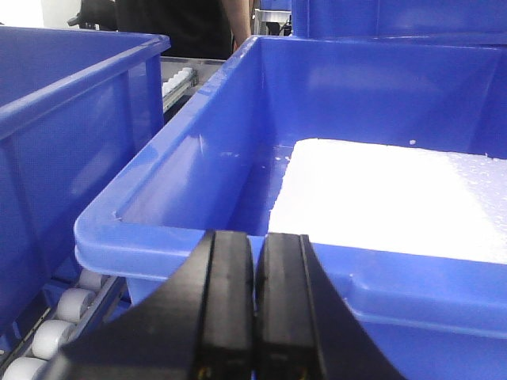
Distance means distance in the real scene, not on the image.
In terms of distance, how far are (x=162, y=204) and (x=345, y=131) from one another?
1.453 feet

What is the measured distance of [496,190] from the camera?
377 millimetres

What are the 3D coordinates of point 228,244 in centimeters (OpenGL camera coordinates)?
(-0.4, -2.0, -10.6)

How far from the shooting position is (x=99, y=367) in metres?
0.061

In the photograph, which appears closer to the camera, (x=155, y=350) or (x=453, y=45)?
(x=155, y=350)

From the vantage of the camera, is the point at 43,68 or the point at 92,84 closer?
the point at 92,84

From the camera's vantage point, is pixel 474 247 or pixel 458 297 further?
pixel 474 247

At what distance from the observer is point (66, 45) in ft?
1.830

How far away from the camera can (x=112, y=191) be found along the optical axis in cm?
18.0

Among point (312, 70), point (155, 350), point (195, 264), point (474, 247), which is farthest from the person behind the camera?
point (312, 70)

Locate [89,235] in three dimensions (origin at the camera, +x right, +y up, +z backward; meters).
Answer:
(-0.059, -0.024, -0.150)

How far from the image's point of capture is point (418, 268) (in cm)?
13.0

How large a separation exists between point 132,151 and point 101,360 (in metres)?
0.466

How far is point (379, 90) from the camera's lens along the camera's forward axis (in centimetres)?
56.8

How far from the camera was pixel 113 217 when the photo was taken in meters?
0.161

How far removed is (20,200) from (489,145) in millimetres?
550

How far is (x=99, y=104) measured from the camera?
16.03 inches

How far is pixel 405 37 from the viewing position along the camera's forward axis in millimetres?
548

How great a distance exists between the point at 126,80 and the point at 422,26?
0.401 meters

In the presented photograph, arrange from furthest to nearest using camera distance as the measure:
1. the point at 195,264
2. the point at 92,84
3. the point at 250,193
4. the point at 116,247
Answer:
the point at 250,193 → the point at 92,84 → the point at 116,247 → the point at 195,264

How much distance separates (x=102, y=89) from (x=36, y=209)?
0.144 meters

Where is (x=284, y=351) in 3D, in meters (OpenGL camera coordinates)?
(0.007, -0.033, -0.072)

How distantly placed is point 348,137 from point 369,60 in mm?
120
